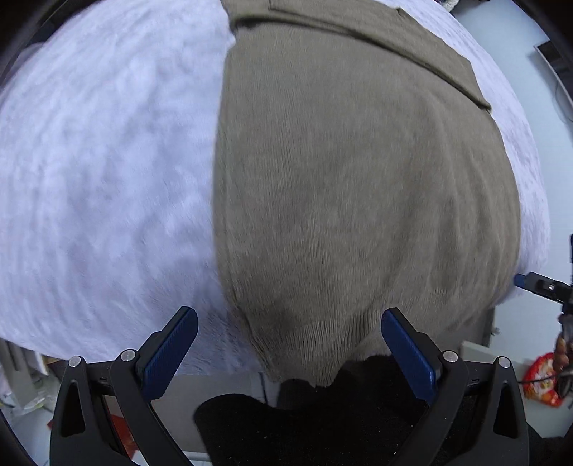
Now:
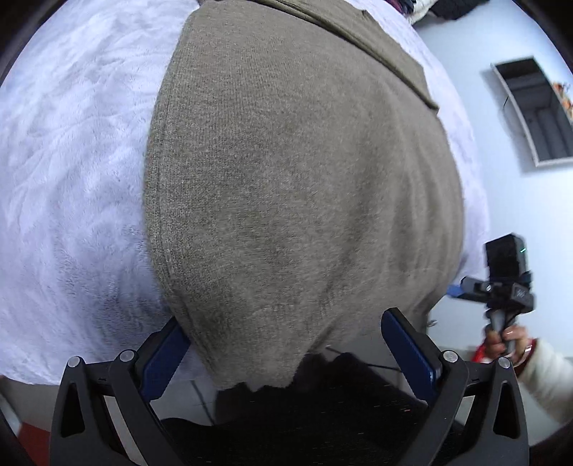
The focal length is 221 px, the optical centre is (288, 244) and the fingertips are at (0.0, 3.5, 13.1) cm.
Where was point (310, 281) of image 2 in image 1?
[353, 301]
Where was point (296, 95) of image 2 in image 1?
[339, 132]
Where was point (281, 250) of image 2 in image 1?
[328, 276]
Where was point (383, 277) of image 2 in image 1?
[424, 296]
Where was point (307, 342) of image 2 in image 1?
[348, 351]
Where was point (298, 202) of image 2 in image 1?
[343, 235]
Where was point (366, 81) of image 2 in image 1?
[409, 98]
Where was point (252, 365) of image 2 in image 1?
[300, 366]
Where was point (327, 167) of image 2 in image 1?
[371, 199]
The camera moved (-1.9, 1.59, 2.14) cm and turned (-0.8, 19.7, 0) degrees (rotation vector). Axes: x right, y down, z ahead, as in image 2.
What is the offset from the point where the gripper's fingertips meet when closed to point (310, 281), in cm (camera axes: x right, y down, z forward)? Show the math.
Same point in image 1: (353, 301)
Lens distortion: too large to triangulate
Depth by eye ≈ 12.5 cm
Right of the camera = (x - centre x) · depth / focal length = (310 - 288) · 12.5 / 221 = 1.2 cm
Down from the camera = (y - centre y) · depth / focal length = (281 - 244) · 12.5 / 221 = 2.1 cm
From the fingertips = (right, down, depth) - fingertips = (1.2, 2.1, 12.5) - (0.0, 3.5, 13.1) = (1.2, -1.4, -0.6) cm
Would closing now pinch that exact spot? maybe
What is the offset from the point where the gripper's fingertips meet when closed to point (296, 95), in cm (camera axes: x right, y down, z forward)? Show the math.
Same point in image 1: (339, 132)
Lens distortion: too large to triangulate
Depth by eye ≈ 12.1 cm
Right of the camera ≈ 0.5 cm
Down from the camera ≈ -9.7 cm
From the fingertips = (right, down, depth) - fingertips = (0.5, -9.7, 12.1) - (0.0, 3.5, 13.1) = (0.5, -13.2, -1.0) cm
Would closing now pinch that exact spot? no
